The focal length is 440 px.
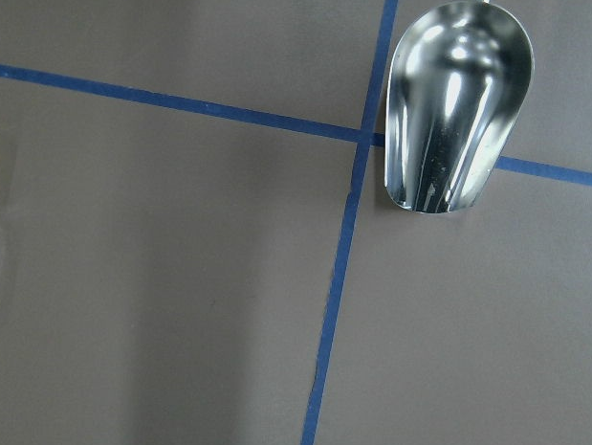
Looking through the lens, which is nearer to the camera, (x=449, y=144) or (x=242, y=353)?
(x=449, y=144)

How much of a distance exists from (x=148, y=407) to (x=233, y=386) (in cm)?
6.9

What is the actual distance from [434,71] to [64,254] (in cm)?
31.0

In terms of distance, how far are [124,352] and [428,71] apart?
311 millimetres

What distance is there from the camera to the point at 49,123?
1.129ft

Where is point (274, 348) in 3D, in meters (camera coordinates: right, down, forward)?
(-0.017, 0.098, 0.345)

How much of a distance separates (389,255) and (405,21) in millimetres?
181

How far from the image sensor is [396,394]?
34.4 centimetres

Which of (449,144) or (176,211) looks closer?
(449,144)

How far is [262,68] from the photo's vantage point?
0.342 m

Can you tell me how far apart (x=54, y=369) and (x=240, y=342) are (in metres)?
0.148

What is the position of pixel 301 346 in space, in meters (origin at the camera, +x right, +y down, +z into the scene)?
(0.004, 0.097, 0.344)

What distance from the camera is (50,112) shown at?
1.129ft

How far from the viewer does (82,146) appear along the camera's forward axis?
0.344m

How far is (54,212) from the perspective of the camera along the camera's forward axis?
34.5 centimetres

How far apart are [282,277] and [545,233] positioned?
0.206 metres

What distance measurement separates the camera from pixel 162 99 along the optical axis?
1.127 feet

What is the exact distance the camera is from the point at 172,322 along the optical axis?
34.5 centimetres

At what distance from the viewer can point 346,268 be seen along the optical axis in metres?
0.344

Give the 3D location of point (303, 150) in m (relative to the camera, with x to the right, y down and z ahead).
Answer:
(0.006, -0.056, 0.343)

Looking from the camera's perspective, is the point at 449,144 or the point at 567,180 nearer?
the point at 449,144
